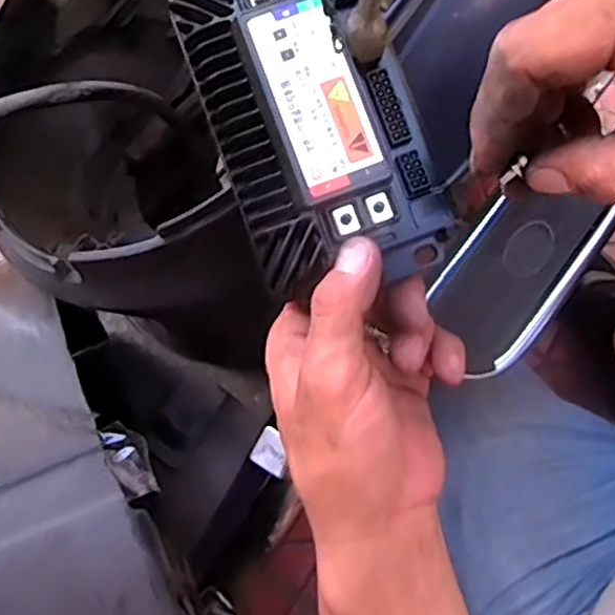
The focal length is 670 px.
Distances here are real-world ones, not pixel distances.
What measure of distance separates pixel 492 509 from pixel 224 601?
0.832 feet

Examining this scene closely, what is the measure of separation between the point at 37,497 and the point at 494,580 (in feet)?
1.19

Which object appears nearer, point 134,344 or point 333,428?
point 333,428

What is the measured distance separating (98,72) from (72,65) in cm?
2.2

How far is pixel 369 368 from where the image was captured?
0.29 metres

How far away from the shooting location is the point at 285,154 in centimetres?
29.2

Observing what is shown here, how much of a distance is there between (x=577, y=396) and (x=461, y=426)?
1.244 ft

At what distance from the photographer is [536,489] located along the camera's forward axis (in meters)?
0.58

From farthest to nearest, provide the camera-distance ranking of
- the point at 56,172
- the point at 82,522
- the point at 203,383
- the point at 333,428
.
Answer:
1. the point at 203,383
2. the point at 56,172
3. the point at 82,522
4. the point at 333,428

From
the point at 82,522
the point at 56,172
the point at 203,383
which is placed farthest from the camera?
the point at 203,383

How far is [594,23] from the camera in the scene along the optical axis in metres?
0.20

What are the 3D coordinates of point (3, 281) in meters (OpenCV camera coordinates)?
(-0.192, -0.018, 0.431)

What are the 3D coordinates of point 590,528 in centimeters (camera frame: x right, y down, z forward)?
(23.1, 17.8, 55.2)

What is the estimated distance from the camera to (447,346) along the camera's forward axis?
0.34 meters

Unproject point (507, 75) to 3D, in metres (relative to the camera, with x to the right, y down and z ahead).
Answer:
(0.067, -0.078, 0.213)

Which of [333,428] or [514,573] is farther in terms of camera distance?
[514,573]

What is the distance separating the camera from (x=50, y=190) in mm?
497

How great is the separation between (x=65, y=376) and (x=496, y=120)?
0.29 metres

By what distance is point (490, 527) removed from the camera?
22.33 inches

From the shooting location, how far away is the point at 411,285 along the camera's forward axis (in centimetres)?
32.9

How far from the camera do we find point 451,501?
58.1 centimetres

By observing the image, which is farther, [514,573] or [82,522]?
[514,573]

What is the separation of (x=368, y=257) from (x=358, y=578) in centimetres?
13.8
